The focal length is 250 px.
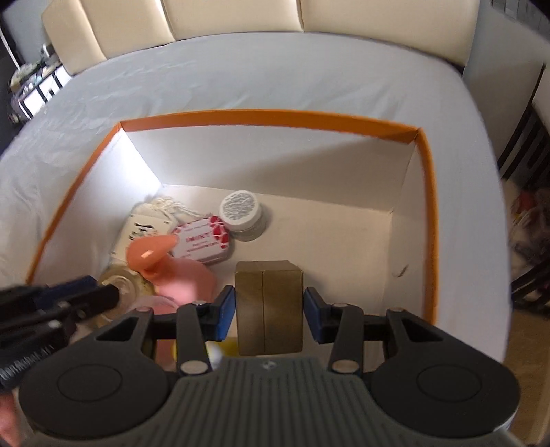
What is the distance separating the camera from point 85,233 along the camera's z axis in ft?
0.72

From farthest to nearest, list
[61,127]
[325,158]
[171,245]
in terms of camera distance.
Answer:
[61,127]
[325,158]
[171,245]

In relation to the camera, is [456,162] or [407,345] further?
[456,162]

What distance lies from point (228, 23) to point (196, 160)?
65.7 cm

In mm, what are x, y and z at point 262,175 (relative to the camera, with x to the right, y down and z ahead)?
(-7, -56, 260)

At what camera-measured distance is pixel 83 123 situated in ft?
1.72

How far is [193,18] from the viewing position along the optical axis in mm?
602

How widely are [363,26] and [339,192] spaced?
0.57 metres

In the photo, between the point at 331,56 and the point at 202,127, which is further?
the point at 331,56

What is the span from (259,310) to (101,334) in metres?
0.08

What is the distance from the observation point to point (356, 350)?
63mm

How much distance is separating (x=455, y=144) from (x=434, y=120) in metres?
0.06

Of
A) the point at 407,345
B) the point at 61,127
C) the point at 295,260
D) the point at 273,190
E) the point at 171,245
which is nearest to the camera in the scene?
the point at 407,345

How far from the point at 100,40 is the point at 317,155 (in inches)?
49.37

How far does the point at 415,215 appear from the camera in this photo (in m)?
0.16

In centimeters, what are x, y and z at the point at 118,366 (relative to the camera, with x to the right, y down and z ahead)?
(-3.8, 3.4, 5.0)

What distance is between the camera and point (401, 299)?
0.16 m

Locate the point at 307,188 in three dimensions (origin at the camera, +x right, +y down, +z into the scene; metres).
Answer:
(0.039, -0.043, 0.259)

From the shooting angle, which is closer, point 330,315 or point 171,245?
point 330,315

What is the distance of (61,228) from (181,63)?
1.969 ft

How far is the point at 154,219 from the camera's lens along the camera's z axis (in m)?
0.26

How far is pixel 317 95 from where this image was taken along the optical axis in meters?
0.39

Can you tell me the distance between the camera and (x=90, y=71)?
853 millimetres
